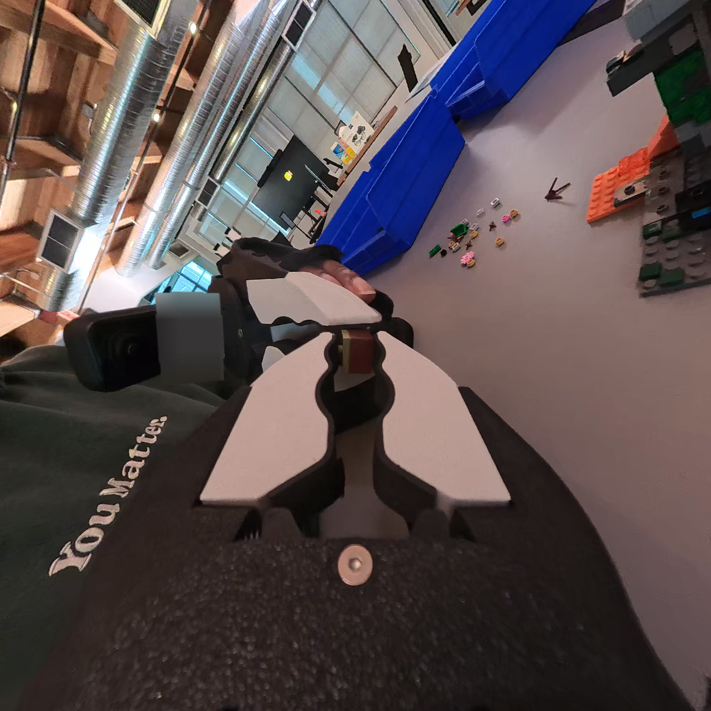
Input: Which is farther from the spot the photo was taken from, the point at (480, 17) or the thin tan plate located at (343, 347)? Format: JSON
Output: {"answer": "point at (480, 17)"}
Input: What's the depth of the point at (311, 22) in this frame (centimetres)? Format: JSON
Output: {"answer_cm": 488.4}
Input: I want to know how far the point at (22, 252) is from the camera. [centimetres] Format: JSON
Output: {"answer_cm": 338.9}
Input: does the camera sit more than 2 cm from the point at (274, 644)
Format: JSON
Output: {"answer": true}
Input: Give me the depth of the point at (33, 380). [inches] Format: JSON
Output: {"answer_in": 10.6}
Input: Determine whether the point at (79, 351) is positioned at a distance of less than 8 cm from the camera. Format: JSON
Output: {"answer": false}
